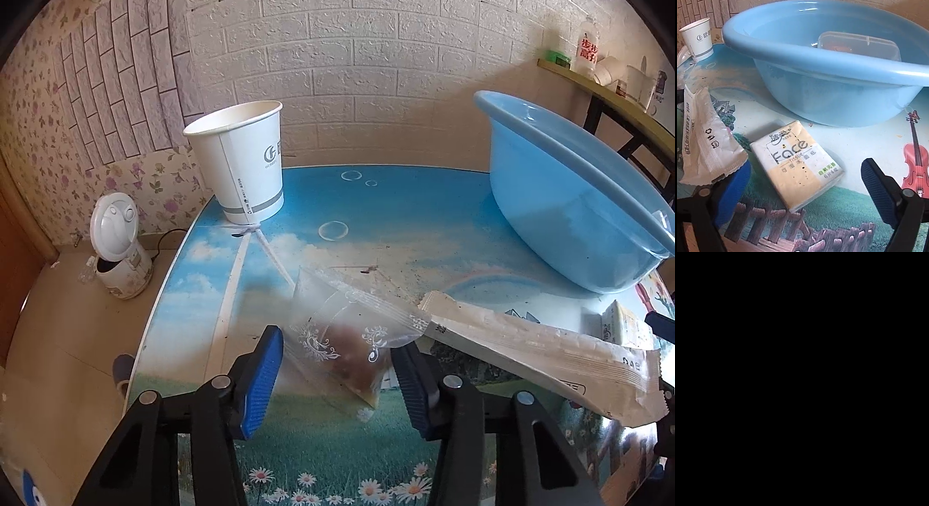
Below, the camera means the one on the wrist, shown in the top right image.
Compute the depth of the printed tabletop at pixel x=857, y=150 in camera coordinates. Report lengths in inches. ~6 inches
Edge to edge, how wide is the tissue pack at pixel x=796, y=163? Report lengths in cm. ~4 centimetres
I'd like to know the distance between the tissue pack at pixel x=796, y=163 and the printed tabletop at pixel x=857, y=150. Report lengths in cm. ~6 centimetres
